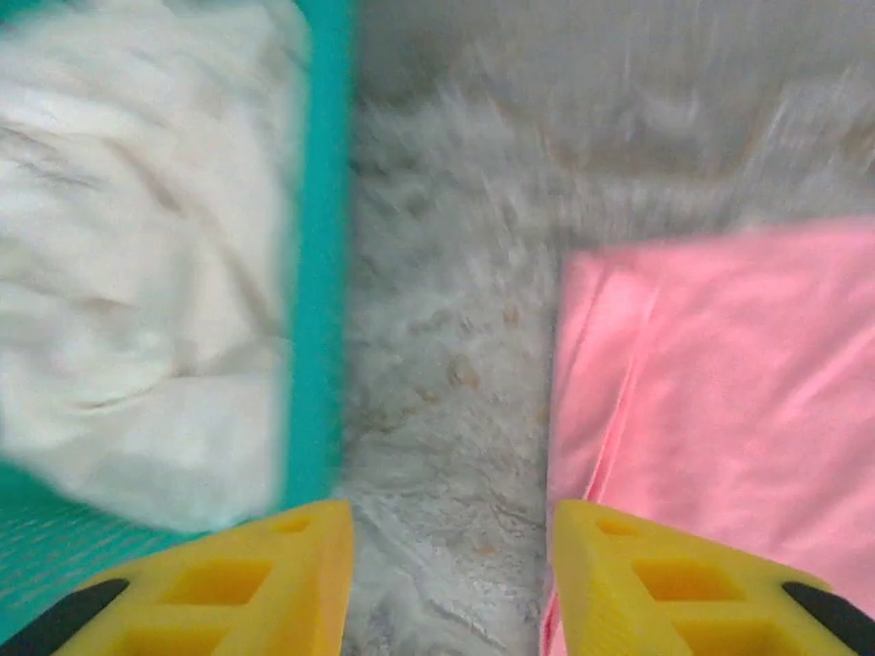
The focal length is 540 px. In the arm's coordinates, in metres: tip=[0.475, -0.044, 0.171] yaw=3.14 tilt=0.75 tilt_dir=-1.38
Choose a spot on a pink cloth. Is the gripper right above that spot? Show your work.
Pink cloth: pixel (715, 379)
Going straight down, the gripper lands at: (513, 504)
Offset right in the picture ≈ 0.085 m
Offset up in the picture ≈ 0.049 m
Picture right, in the arm's axes = (cos(yaw), sin(yaw)) = (cos(3.14), sin(3.14)) = (-1.000, 0.002)
Picture up, in the arm's axes = (-sin(yaw), cos(yaw)) = (-0.002, -1.000)
Move = offset right * picture right + offset up * picture up = 0.085 * (-1.000, 0.002) + 0.049 * (-0.002, -1.000) = (-0.085, -0.049) m
New position = tip + move = (0.475, -0.044) + (-0.085, -0.049) = (0.390, -0.093) m
Distance to move = sqrt((-0.085)^2 + (-0.049)^2) = 0.098 m
Lined up (within 0.02 m)? 0.098 >= 0.02, so no
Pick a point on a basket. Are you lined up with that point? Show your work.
Basket: pixel (56, 540)
Going straight down, the gripper lands at: (513, 504)
Offset right in the picture ≈ -0.191 m
Offset up in the picture ≈ -0.014 m
Picture right, in the arm's axes = (cos(yaw), sin(yaw)) = (cos(3.14), sin(3.14)) = (-1.000, 0.002)
Picture up, in the arm's axes = (-sin(yaw), cos(yaw)) = (-0.002, -1.000)
Move = offset right * picture right + offset up * picture up = -0.191 * (-1.000, 0.002) + (-0.014) * (-0.002, -1.000) = (0.191, 0.014) m
New position = tip + move = (0.475, -0.044) + (0.191, 0.014) = (0.666, -0.030) m
Distance to move = sqrt(0.191^2 + 0.014^2) = 0.192 m
Lined up (within 0.02 m)? 0.192 >= 0.02, so no
